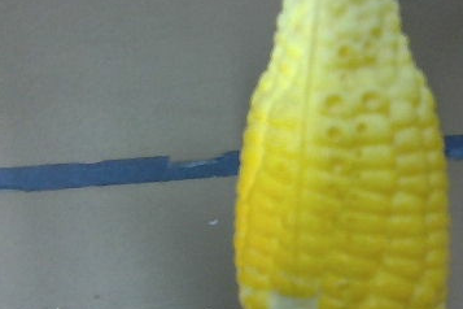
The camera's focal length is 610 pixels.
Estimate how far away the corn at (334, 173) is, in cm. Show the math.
Physical size ≈ 4.2 cm
Edge pixels: (240, 173), (445, 173)
Size in pixels = 445 - 240 = 205 px
Distance = focal length · physical size / size in pixels = 610 · 4.2 / 205 = 12.5 cm
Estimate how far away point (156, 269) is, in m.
0.230
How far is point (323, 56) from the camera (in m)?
0.115
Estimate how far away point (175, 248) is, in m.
0.229
